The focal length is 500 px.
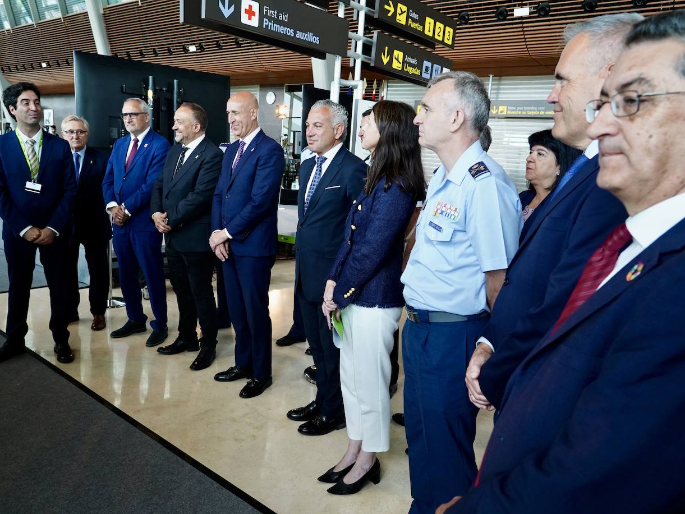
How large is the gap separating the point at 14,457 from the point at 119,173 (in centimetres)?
234

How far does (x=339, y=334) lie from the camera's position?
7.55ft

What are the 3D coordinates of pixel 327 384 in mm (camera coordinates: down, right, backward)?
(691, -80, -2713)

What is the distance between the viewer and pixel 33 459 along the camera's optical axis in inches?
93.1

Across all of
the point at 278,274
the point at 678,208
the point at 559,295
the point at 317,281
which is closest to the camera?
the point at 678,208

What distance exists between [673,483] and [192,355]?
3.60 m

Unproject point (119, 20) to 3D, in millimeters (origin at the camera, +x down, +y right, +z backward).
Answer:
(-5526, -5221, -11649)

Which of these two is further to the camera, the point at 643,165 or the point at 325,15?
the point at 325,15

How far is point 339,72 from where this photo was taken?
182 inches

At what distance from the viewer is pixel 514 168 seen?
10.6 meters

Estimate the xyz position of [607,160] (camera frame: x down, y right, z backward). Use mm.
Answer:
(-155, 428, -807)

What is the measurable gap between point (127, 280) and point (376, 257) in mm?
2828

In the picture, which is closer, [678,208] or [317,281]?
[678,208]

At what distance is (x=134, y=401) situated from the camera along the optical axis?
9.89 ft

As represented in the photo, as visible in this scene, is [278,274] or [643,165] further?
[278,274]

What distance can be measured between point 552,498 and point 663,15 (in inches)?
29.1

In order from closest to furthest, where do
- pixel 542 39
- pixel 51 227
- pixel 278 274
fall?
pixel 51 227, pixel 278 274, pixel 542 39

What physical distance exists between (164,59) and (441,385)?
1275cm

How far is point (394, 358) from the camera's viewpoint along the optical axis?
10.8 feet

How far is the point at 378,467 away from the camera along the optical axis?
2.36 meters

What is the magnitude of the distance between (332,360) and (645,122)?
2.11 metres

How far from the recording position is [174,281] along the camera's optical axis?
3775mm

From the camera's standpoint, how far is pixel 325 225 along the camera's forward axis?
266 centimetres
